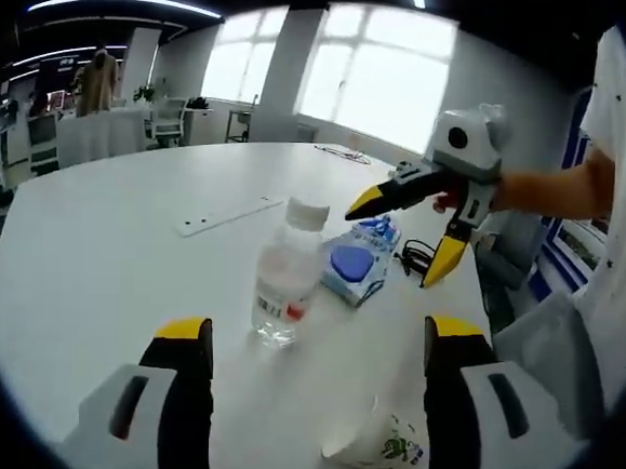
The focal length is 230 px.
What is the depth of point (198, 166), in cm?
66.3
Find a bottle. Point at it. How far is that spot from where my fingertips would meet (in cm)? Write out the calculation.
Where the fingertips would meet: pixel (314, 308), depth ≈ 12.4 cm
Bottle: pixel (289, 263), depth ≈ 17.6 cm
Forward = object depth - fingertip depth = 17.6 - 12.4 = 5.2 cm
Right of the fingertips ≈ -2.1 cm
Down from the fingertips ≈ -1.7 cm
Straight-line distance = √(forward² + right² + down²) = √(5.2² + (-2.1)² + (-1.7)²) = 5.9 cm
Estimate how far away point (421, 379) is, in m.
0.22
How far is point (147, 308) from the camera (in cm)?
20.8
